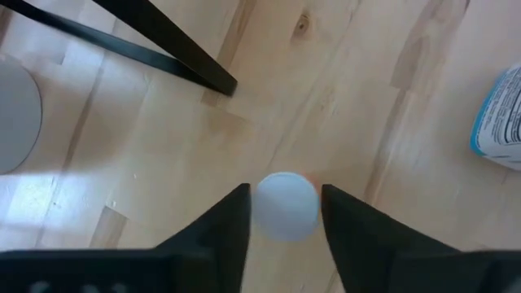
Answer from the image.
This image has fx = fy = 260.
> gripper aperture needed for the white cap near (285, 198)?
My estimate is 2.5 cm.
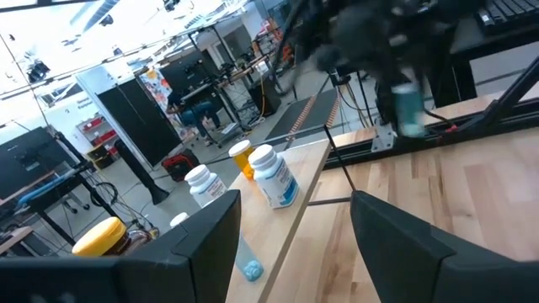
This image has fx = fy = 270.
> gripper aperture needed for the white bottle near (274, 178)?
My estimate is 4.7 cm.
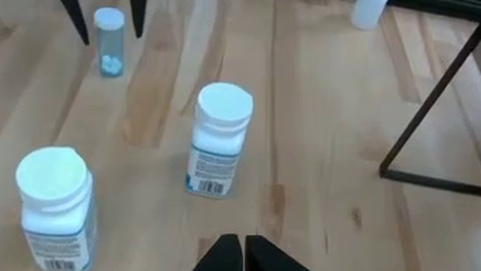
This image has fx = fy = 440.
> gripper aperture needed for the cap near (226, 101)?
My estimate is 3.8 cm.
